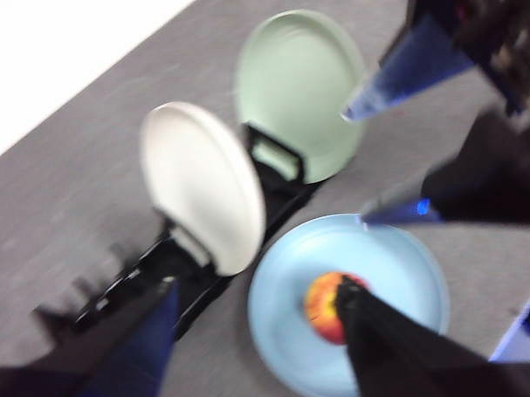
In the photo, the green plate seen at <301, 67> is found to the right of the gripper.
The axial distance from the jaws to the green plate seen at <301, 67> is 0.401 m.
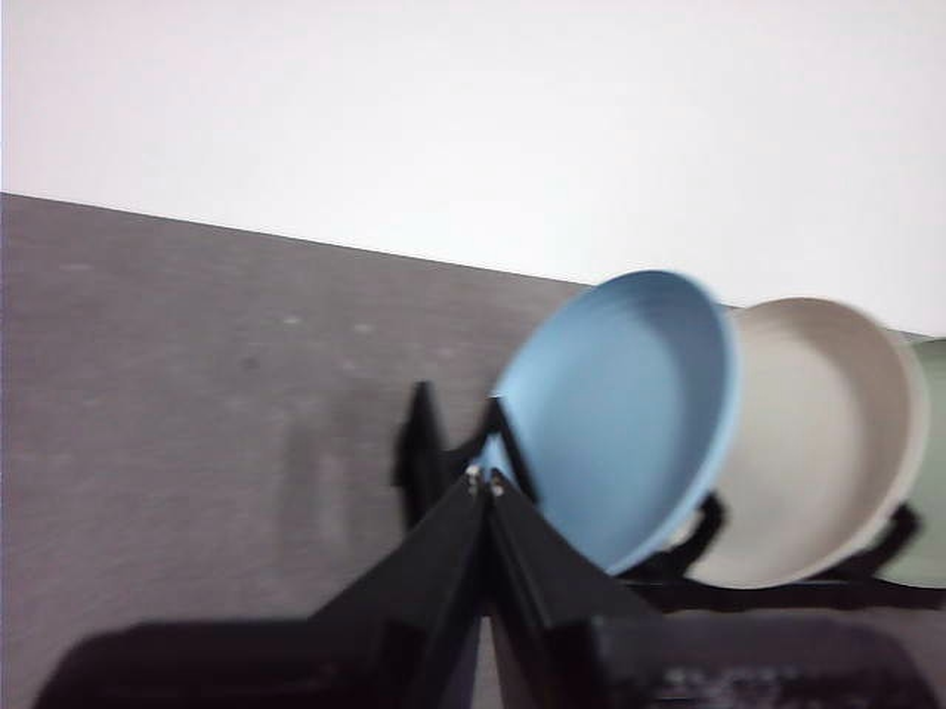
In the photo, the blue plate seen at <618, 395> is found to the right of the gripper.
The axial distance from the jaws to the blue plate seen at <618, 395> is 0.278 m.
